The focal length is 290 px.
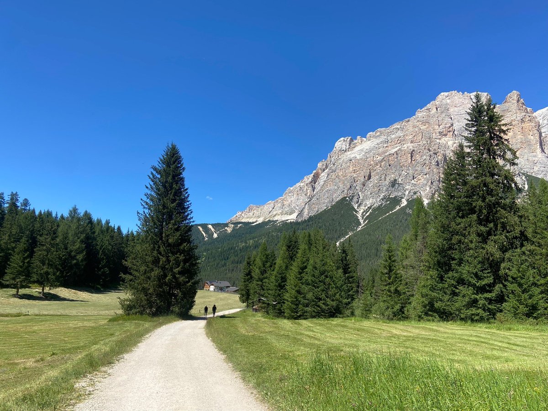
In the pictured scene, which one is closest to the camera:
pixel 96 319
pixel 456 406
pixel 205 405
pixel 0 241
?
pixel 456 406

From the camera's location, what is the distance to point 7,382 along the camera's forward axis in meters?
7.90

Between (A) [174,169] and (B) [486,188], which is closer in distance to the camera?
(B) [486,188]

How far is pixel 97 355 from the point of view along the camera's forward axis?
35.4 ft

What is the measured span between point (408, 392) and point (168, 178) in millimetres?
28907

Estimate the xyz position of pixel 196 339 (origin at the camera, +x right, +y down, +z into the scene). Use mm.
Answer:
(-4333, 7529, 16000)

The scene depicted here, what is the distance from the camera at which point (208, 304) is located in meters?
77.0

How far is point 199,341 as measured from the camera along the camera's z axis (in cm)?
1553

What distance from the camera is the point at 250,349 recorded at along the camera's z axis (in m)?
12.4

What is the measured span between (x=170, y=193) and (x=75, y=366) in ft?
72.1

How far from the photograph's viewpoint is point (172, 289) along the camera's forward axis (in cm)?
2903

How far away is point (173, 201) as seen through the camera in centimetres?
3009

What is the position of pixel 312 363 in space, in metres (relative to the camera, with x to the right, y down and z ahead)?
(1.14, 4.65, 8.41)

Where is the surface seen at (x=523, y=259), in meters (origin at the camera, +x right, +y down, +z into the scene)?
(16.89, 3.63, 19.34)

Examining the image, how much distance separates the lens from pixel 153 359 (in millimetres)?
11078

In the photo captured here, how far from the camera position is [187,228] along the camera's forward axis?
98.5 feet

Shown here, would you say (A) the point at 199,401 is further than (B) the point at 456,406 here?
Yes

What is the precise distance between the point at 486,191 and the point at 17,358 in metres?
29.7

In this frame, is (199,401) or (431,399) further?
(199,401)

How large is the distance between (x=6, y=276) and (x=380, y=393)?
70.3 metres

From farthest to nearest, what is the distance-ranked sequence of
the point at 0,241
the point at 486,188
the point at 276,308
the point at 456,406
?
the point at 0,241, the point at 276,308, the point at 486,188, the point at 456,406

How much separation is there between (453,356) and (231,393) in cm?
738

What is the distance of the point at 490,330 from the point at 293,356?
41.7 ft
